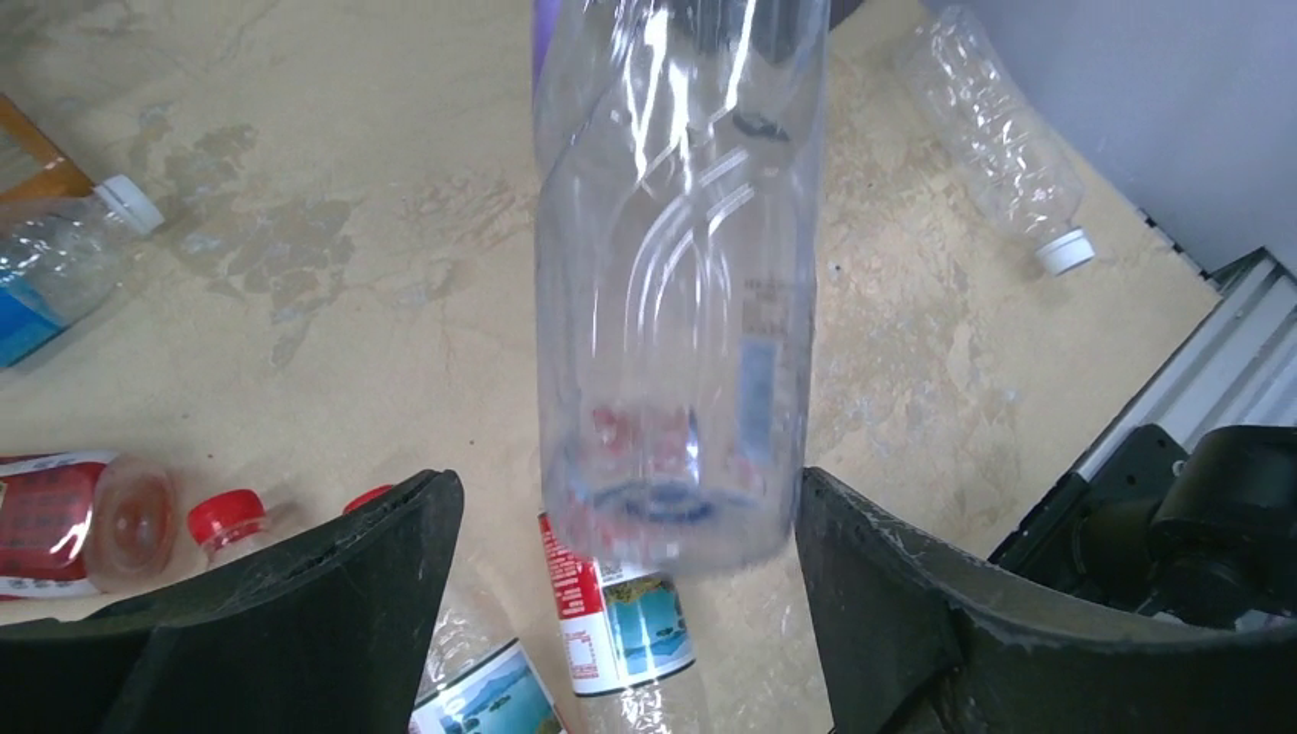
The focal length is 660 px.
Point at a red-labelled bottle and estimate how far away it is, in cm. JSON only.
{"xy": [87, 500], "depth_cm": 29.1}
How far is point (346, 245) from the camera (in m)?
0.415
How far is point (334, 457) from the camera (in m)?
0.376
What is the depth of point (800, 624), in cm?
38.7
